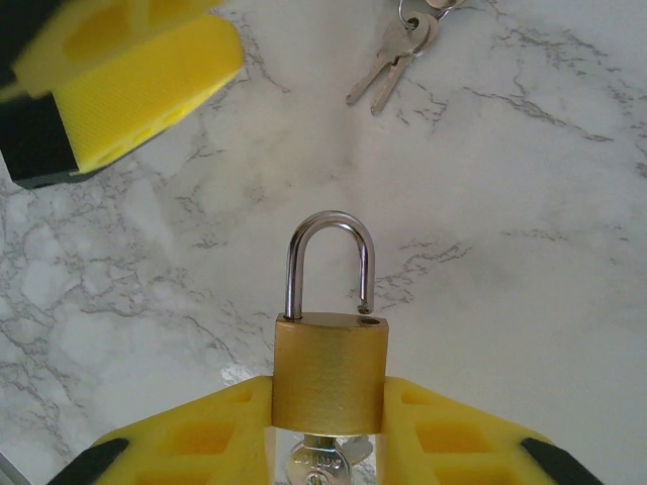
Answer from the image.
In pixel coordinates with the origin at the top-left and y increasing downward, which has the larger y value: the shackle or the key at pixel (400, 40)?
the shackle
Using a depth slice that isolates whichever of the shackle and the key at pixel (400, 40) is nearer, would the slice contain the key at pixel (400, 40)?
no
